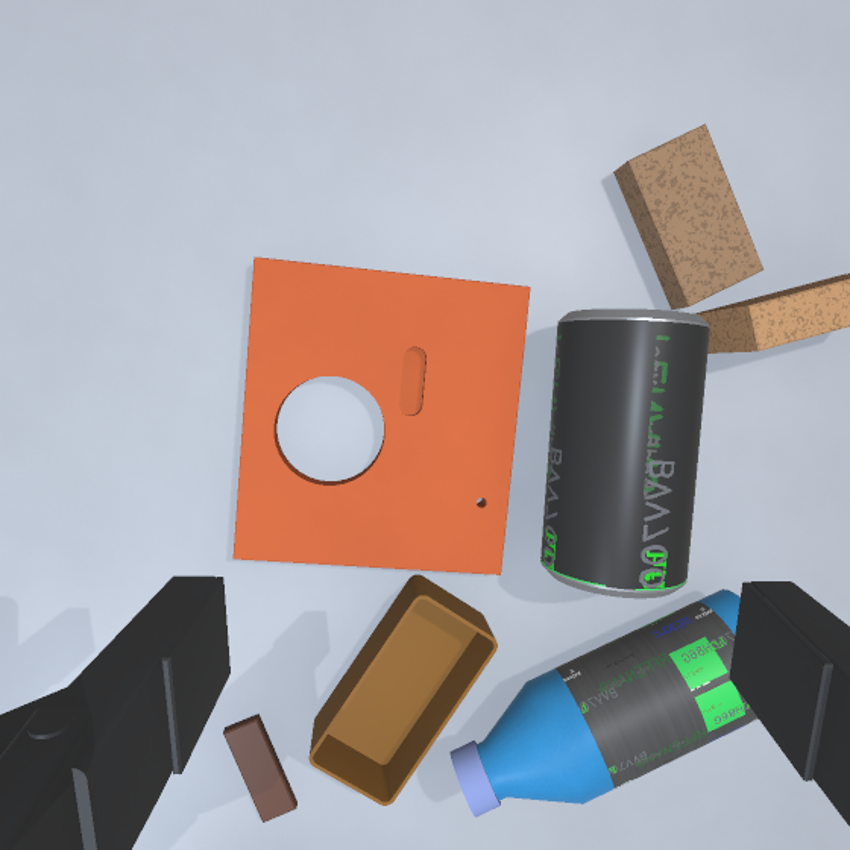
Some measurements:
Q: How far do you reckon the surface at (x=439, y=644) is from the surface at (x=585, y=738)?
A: 82 millimetres
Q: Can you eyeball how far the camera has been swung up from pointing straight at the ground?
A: 7°
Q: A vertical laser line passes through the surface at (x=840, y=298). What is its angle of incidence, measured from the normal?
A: 0°
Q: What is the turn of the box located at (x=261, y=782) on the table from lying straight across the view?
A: 69°
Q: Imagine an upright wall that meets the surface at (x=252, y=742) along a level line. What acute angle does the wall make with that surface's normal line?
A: 0°
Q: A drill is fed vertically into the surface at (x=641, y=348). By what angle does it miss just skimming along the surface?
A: 75°
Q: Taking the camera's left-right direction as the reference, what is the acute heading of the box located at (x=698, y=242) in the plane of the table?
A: 64°
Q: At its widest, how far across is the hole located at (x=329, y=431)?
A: 52 millimetres
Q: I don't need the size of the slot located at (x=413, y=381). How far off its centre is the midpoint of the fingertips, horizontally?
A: 41 millimetres
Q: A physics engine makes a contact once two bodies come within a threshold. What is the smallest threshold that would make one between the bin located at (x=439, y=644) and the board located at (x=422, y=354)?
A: 6 millimetres
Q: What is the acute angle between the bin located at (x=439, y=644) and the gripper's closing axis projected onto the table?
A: 56°
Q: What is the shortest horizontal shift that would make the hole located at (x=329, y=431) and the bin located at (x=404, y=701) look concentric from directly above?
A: 130 millimetres
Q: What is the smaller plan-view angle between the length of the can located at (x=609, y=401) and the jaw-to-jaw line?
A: 87°
